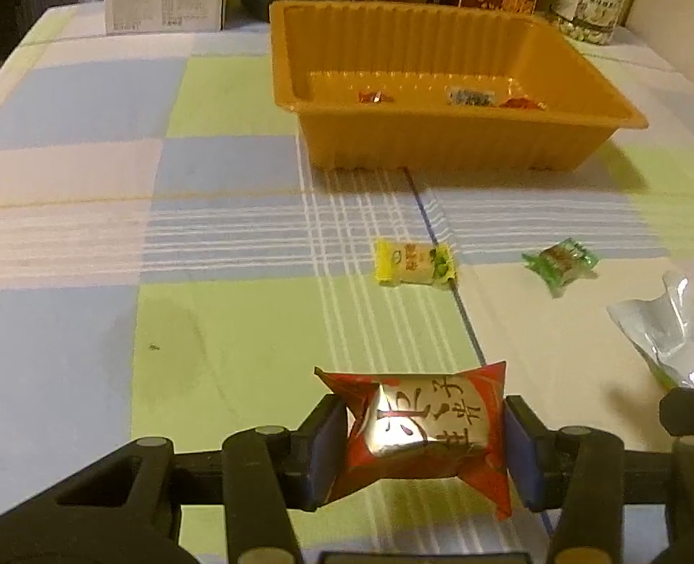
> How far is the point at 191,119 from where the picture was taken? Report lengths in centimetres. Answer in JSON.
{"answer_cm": 39.8}
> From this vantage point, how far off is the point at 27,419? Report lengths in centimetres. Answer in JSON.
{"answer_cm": 21.9}
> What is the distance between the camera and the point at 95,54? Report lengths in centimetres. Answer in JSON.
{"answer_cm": 47.2}
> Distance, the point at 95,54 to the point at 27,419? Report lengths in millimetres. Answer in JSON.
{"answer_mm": 399}
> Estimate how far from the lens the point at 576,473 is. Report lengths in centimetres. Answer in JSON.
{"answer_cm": 8.0}
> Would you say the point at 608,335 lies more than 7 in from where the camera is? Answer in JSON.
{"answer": true}
